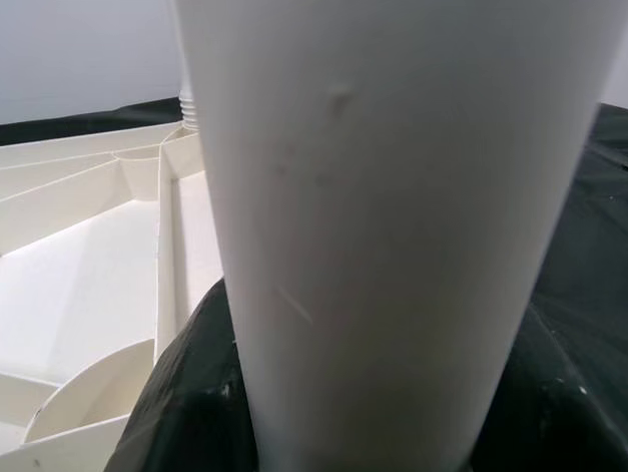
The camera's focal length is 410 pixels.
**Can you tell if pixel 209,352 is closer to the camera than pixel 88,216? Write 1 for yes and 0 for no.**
1

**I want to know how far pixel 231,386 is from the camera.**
2.3 in

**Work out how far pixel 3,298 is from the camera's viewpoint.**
10.5 in

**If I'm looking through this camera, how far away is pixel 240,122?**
2.0 in

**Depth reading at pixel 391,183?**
1.9 in

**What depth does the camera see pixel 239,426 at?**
2.3 in

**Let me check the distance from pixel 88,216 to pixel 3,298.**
3.7 in

